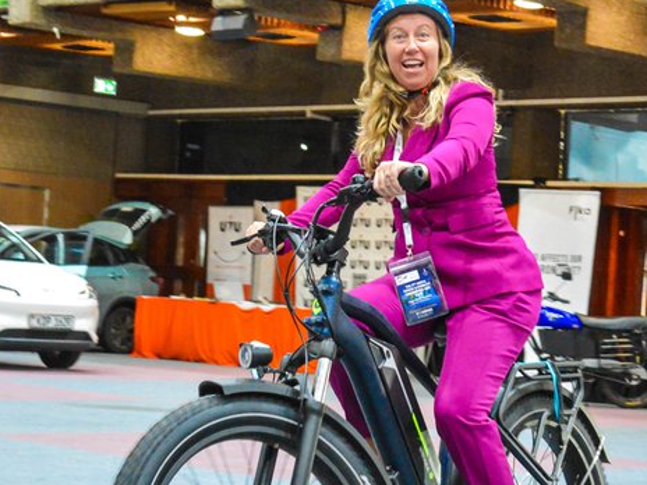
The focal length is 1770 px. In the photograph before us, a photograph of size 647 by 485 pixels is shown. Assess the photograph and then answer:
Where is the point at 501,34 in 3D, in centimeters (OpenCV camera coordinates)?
(248, -291, 2464)

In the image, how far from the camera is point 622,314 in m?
23.4

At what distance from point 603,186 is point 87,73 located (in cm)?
1123

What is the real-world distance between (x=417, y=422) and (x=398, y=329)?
24 centimetres

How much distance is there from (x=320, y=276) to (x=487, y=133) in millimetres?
558

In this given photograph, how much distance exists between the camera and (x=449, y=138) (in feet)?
14.4

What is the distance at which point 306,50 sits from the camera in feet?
91.4

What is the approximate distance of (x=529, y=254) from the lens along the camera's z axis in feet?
15.6

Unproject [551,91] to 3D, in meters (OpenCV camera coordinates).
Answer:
(3.14, -2.08, 24.35)

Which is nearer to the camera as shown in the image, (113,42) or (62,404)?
(62,404)

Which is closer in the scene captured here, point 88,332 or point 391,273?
point 391,273

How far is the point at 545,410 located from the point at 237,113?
81.0 feet

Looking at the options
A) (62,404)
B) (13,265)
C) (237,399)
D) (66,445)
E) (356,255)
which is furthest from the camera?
(356,255)

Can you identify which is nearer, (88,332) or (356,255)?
(88,332)

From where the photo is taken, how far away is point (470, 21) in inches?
906

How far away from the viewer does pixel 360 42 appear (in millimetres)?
22491

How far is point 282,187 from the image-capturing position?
28178 millimetres

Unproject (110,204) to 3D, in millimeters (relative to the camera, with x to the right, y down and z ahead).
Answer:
(-3653, -661, 30484)

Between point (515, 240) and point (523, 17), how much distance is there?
1778cm

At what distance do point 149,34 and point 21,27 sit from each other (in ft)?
6.16

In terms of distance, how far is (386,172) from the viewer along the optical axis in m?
4.03

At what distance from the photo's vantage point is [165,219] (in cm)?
2883

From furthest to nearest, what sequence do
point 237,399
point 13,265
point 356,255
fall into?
point 356,255, point 13,265, point 237,399
